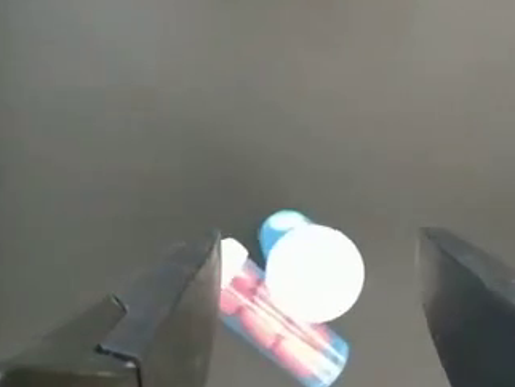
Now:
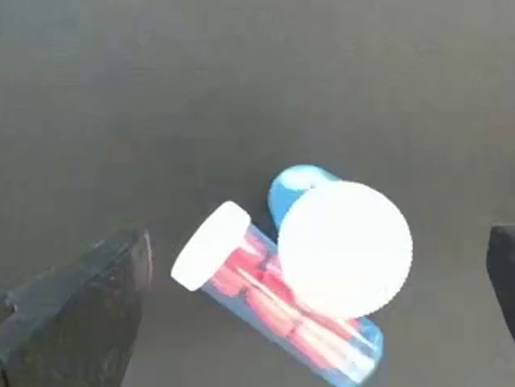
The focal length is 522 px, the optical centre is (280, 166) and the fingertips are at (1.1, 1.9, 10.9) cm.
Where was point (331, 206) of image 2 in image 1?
[308, 246]
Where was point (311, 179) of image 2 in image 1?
[292, 223]
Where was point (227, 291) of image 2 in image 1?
[226, 310]
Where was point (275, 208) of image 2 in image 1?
[264, 242]
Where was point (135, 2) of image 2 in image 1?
[155, 71]
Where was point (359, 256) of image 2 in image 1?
[326, 282]
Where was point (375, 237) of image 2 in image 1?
[338, 272]
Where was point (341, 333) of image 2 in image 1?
[316, 346]
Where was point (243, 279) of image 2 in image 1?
[239, 300]
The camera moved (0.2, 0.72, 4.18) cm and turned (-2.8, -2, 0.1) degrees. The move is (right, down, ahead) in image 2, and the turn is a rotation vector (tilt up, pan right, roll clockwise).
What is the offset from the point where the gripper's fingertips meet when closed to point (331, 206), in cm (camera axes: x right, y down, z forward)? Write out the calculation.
Match in image 1: (308, 246)
Lens distortion: small, but the parallax is too slight for a reliable depth
Depth ≈ 11.9 cm
Right of the camera = (x − centre x) × depth / focal length = (331 − 280) × 11.9 / 522 = 1.2 cm
Down from the camera = (y − centre y) × depth / focal length = (206 − 166) × 11.9 / 522 = 0.9 cm
From the fingertips = (right, down, depth) − fingertips = (1.2, 0.9, 11.9) − (1.1, 1.9, 10.9) = (0.1, -1.0, 1.0) cm
If I closed now, would that point be between the fingertips? maybe
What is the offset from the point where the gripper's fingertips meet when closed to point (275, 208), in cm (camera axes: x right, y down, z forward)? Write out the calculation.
Match in image 1: (264, 242)
Lens distortion: small
Corrected for the turn = (264, 242) rotated by (2.8, 2, -0.1) degrees = (282, 216)
Shift in y = 216 − 208 = 8 px, too small to triangulate
Depth ≈ 15.9 cm
Right of the camera = (x − centre x) × depth / focal length = (275 − 280) × 15.9 / 522 = -0.2 cm
Down from the camera = (y − centre y) × depth / focal length = (208 − 166) × 15.9 / 522 = 1.3 cm
From the fingertips = (right, down, depth) − fingertips = (-0.2, 1.3, 15.9) − (1.1, 1.9, 10.9) = (-1.3, -0.6, 5.0) cm
If I closed now, would that point be between the fingertips? no
